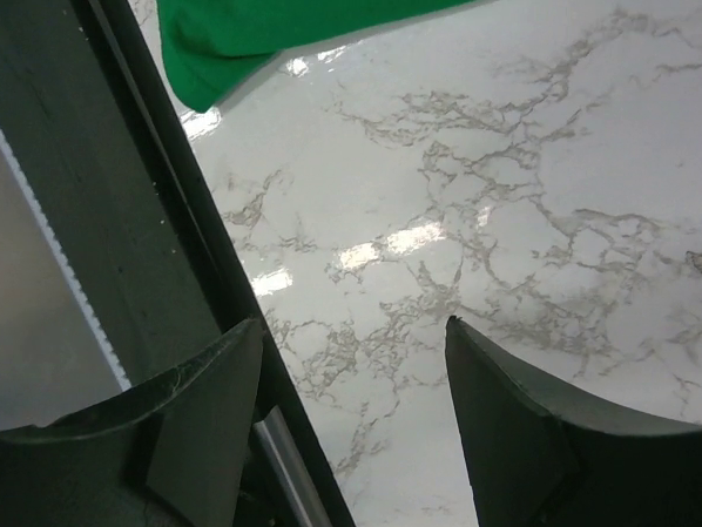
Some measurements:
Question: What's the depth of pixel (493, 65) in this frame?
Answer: 20 cm

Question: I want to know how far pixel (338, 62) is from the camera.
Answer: 22 cm

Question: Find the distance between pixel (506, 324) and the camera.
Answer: 23 cm

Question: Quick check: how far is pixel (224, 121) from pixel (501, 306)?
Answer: 18 cm

